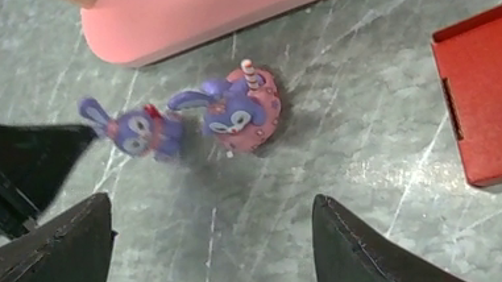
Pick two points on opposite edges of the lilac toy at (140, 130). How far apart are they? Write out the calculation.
Real size ≈ 7.3 cm
Endpoints: (92, 124), (183, 136)
Size in pixels = √((183 − 92)² + (136 − 124)²) = 92 px
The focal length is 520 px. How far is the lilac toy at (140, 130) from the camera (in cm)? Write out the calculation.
Depth = focal length × real size / size in pixels = 520 × 7.3 / 92 = 41.3 cm
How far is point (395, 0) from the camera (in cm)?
32.8
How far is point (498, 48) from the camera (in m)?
0.26
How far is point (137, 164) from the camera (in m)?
0.47
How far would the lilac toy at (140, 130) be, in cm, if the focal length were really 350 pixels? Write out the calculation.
Depth = focal length × real size / size in pixels = 350 × 7.3 / 92 = 27.8 cm
